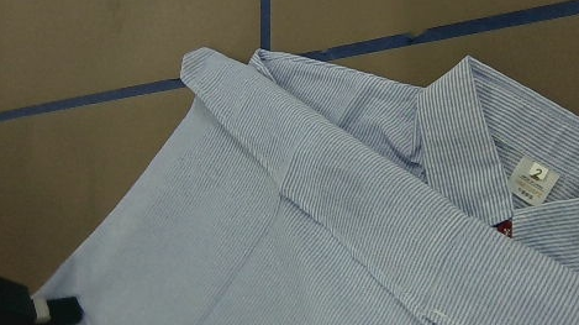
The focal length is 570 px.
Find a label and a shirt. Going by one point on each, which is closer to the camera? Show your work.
Label: pixel (532, 179), depth ≈ 33.5 cm
Shirt: pixel (304, 291), depth ≈ 38.7 cm
Compare the depths: 33.5 < 38.7
Closer to the camera: label
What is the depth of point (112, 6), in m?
0.54
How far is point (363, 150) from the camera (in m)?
0.38
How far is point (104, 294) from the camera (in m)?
0.47
